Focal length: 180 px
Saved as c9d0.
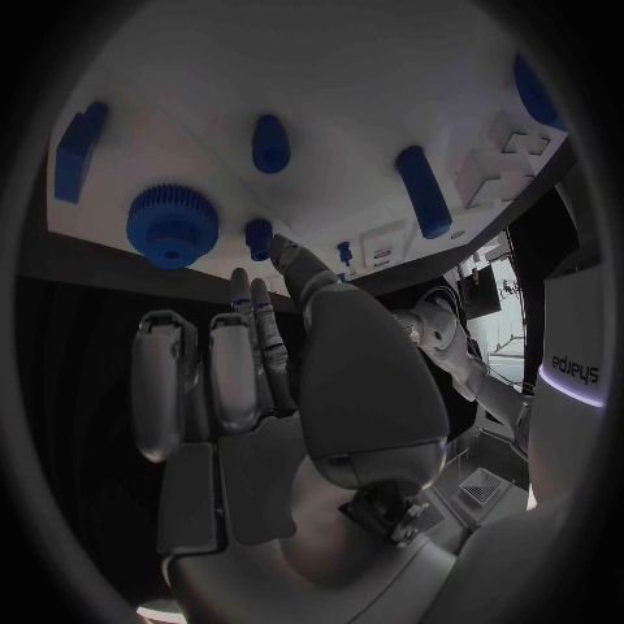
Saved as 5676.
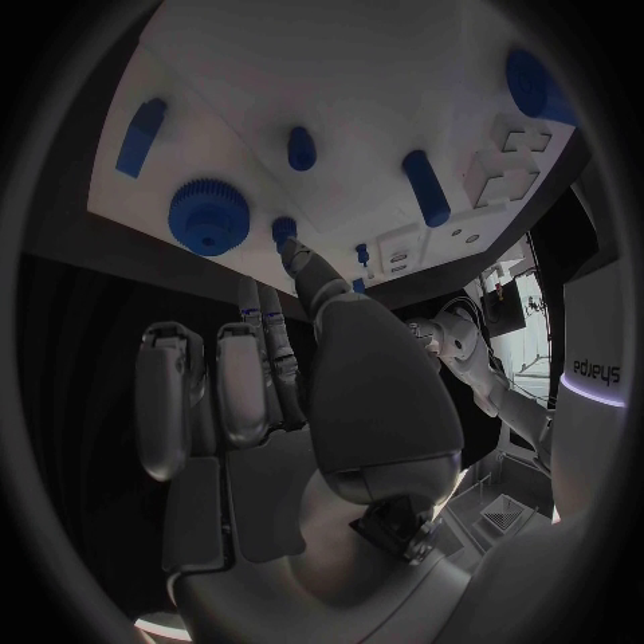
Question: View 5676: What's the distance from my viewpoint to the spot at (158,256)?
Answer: Roughly 13.7cm

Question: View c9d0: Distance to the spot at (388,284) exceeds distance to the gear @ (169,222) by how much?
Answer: Roughly 41.4cm

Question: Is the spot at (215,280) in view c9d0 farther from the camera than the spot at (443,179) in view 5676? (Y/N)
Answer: Y

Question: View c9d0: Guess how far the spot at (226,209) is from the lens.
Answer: Roughly 9.9cm

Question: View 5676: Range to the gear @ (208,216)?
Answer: Roughly 9.7cm

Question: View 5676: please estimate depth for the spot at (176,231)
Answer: Roughly 10.1cm

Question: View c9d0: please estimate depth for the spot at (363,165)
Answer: Roughly 7.5cm

